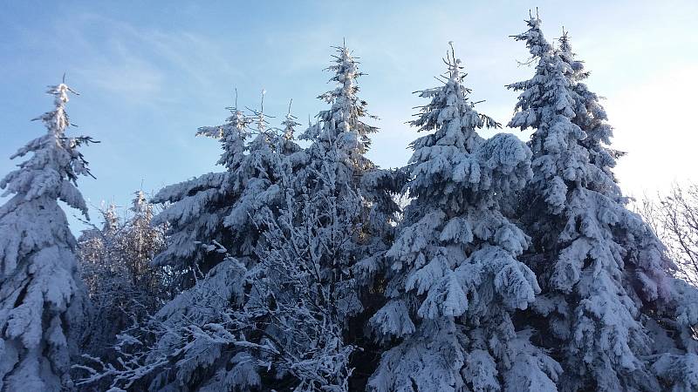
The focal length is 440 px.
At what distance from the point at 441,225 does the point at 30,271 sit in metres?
12.9

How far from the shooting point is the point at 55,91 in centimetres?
1670

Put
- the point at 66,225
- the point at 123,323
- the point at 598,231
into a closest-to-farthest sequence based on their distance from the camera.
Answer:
the point at 598,231 < the point at 66,225 < the point at 123,323

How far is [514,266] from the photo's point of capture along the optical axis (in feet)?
32.9

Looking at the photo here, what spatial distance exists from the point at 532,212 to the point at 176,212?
12065 millimetres

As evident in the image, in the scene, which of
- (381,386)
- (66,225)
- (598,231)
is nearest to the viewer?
(381,386)

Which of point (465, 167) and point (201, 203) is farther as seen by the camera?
point (201, 203)

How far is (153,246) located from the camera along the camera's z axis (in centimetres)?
2055

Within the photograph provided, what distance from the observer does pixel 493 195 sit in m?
12.3

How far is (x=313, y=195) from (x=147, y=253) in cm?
1240

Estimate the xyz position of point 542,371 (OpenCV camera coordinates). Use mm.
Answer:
(4740, 4312, 10742)

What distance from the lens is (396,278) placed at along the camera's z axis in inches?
482

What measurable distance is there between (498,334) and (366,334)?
353 cm

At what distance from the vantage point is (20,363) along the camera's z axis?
43.7 ft

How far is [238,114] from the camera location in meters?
17.3

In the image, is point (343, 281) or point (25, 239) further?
point (25, 239)

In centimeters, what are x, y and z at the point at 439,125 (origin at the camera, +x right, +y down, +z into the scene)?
(284, -221, 1378)

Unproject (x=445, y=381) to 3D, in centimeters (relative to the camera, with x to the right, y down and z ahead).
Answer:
(224, 430, 1016)

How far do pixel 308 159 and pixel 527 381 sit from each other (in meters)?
9.15

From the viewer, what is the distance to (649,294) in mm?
13156

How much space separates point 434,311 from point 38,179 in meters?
13.9

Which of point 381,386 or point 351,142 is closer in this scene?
point 381,386

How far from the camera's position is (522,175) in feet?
36.4
